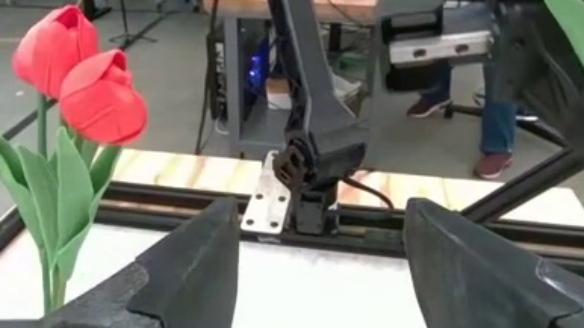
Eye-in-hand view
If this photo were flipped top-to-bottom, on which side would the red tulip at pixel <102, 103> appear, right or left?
left
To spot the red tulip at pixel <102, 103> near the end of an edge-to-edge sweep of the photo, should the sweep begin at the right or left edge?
right
